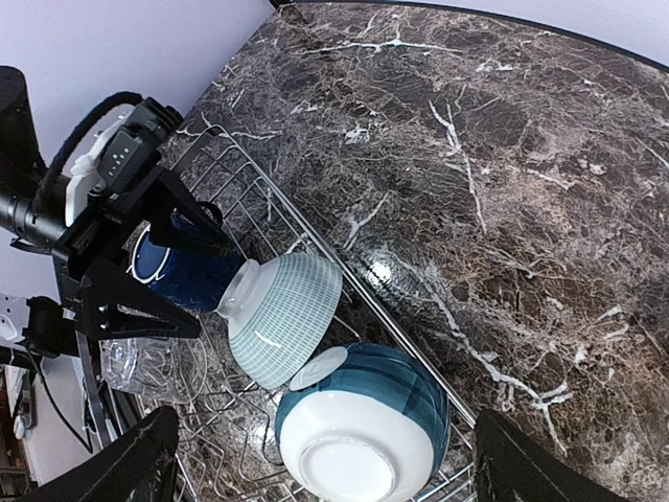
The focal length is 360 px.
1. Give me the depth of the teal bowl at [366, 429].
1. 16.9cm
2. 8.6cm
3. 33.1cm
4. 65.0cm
1
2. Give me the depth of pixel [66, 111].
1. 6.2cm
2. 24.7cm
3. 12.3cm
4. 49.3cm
4
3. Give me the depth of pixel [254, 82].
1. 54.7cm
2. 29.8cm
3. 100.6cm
1
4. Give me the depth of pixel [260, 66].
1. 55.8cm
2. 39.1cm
1
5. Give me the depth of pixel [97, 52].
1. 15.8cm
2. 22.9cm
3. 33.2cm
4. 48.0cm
4
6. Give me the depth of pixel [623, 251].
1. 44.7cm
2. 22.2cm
2
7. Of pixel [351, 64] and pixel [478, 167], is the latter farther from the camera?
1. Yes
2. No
2
